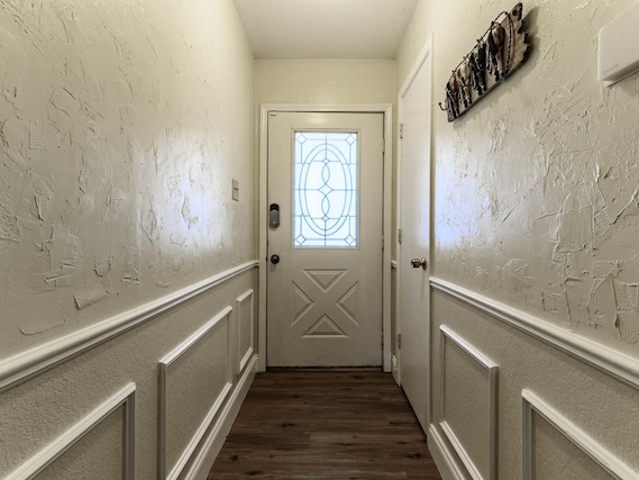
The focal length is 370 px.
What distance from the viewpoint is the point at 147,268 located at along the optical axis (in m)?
1.10

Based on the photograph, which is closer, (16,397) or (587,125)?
(16,397)

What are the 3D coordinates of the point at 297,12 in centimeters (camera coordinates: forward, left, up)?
(224, 14, 138)

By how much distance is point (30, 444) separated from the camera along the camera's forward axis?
0.67 meters

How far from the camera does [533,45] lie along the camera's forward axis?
0.95 meters

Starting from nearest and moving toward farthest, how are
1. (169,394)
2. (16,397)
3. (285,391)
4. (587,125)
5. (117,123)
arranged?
(16,397) < (587,125) < (117,123) < (169,394) < (285,391)

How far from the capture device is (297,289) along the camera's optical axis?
9.34ft

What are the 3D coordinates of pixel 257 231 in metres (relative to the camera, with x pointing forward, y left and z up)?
(2.78, 0.47, 0.07)

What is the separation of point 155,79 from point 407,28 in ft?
6.19

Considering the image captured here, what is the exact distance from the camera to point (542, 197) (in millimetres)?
910

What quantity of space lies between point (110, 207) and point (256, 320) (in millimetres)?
2018

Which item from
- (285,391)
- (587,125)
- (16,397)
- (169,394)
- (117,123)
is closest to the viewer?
(16,397)

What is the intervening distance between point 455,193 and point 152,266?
1.18 metres

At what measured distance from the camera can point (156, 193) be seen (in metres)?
1.16

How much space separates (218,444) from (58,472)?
3.89ft

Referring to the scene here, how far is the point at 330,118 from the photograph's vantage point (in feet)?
9.23

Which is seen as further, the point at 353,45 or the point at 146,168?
the point at 353,45

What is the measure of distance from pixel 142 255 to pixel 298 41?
2104mm

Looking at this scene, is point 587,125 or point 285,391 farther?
point 285,391

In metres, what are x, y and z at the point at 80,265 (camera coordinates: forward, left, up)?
(0.81, 0.52, -0.06)

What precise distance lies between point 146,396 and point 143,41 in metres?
1.04

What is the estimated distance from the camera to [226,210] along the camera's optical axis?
1.97 metres

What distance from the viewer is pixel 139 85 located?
3.41 ft
